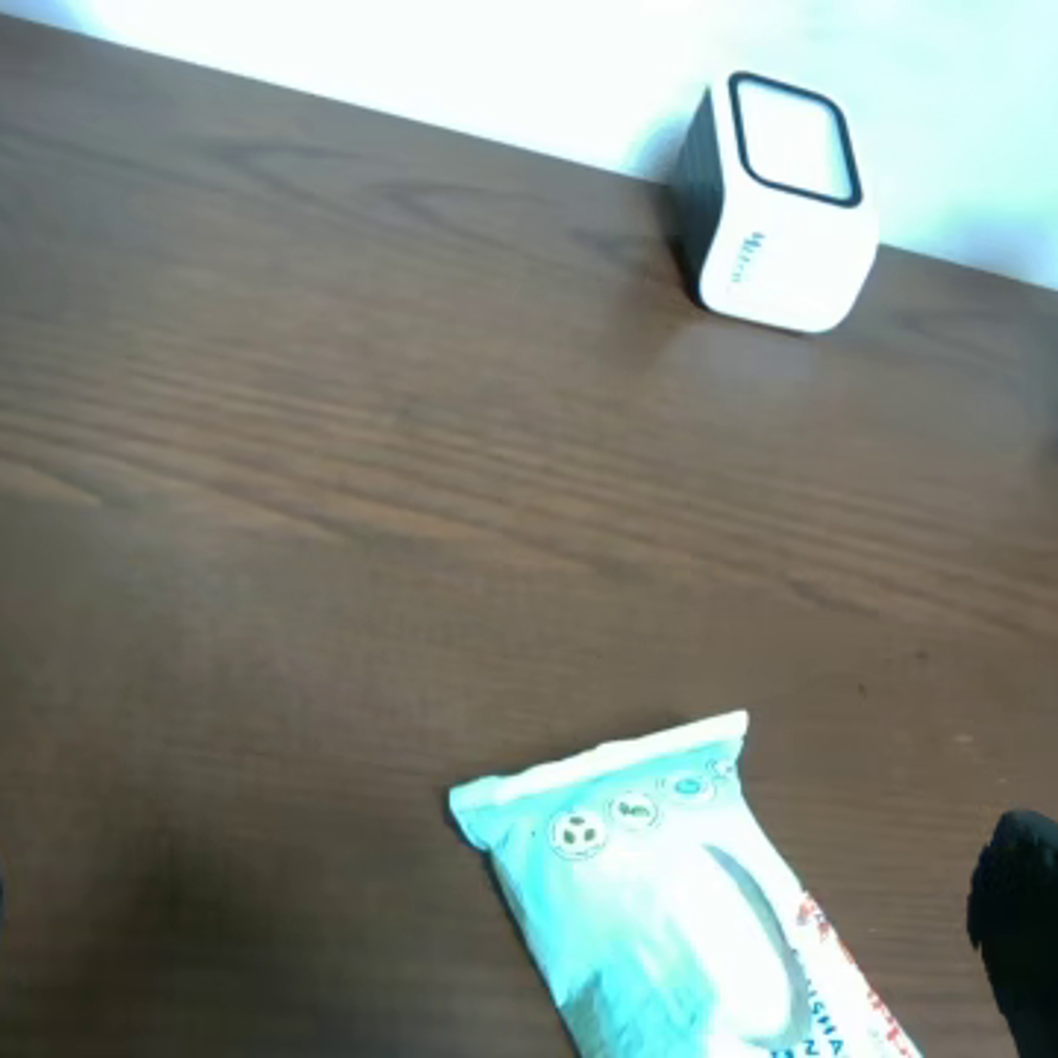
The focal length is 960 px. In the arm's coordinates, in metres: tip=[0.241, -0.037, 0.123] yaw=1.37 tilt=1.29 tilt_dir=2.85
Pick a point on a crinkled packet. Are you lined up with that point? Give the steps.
Crinkled packet: at (695, 959)
Going straight down, the gripper lands: below the picture
Error right in the picture ≈ 0.074 m
Error up in the picture ≈ 0.042 m
Picture right, in the arm's axes = (cos(yaw), sin(yaw)) = (cos(1.37), sin(1.37)) = (0.199, 0.980)
Picture up, in the arm's axes = (-sin(yaw), cos(yaw)) = (-0.980, 0.199)
Move = error right * picture right + error up * picture up = 0.074 * (0.199, 0.980) + 0.042 * (-0.980, 0.199) = (-0.026, 0.081) m
Goal = tip + move = (0.241, -0.037) + (-0.026, 0.081) = (0.215, 0.044) m
Distance to move = sqrt((-0.026)^2 + 0.081^2) = 0.085 m
Lined up (within 0.02 m)? 0.085 >= 0.02, so no
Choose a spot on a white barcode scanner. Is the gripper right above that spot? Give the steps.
White barcode scanner: at (780, 233)
Going straight down, the gripper lands: below the picture
Error right in the picture ≈ 0.160 m
Error up in the picture ≈ 0.391 m
Picture right, in the arm's axes = (cos(yaw), sin(yaw)) = (cos(1.37), sin(1.37)) = (0.199, 0.980)
Picture up, in the arm's axes = (-sin(yaw), cos(yaw)) = (-0.980, 0.199)
Move = error right * picture right + error up * picture up = 0.160 * (0.199, 0.980) + 0.391 * (-0.980, 0.199) = (-0.351, 0.235) m
Goal = tip + move = (0.241, -0.037) + (-0.351, 0.235) = (-0.110, 0.198) m
Distance to move = sqrt((-0.351)^2 + 0.235^2) = 0.422 m
Lined up (within 0.02 m)? 0.422 >= 0.02, so no
